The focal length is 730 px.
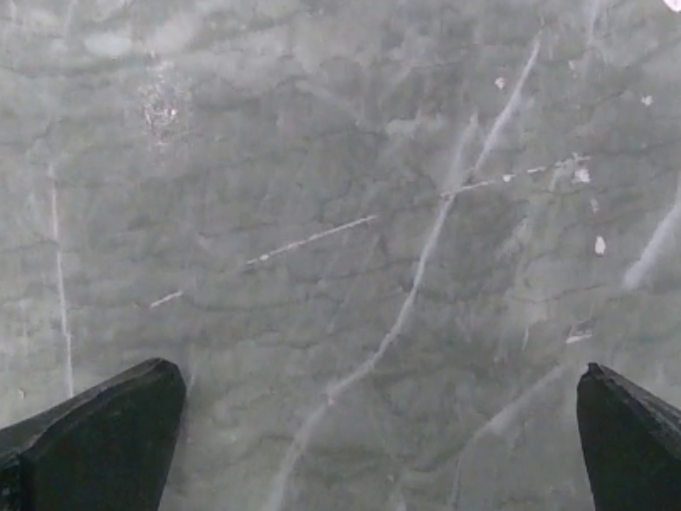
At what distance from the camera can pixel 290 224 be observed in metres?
0.16

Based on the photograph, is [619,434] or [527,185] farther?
[527,185]

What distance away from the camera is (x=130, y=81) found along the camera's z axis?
0.16 metres

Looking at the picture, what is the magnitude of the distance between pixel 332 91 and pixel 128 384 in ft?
0.25

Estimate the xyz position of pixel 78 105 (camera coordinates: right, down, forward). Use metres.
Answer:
(-0.056, -0.032, 0.163)

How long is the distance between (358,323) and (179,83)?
0.07 meters

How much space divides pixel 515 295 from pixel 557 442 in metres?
0.03

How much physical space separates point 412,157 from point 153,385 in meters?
0.07

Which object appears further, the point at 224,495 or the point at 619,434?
the point at 224,495

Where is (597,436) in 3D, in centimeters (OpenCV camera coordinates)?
(4.8, 3.4, 13.0)

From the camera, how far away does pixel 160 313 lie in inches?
6.26

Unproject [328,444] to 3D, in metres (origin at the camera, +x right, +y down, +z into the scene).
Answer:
(-0.002, 0.041, 0.155)

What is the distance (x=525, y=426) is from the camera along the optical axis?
0.15 m

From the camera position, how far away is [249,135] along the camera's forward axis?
16.1 centimetres

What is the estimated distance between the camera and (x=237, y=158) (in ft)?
0.53

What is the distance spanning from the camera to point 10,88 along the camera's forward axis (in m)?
0.16

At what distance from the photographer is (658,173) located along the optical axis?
15.7 cm

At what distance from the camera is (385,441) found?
0.508 feet

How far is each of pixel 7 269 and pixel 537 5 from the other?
0.423 ft
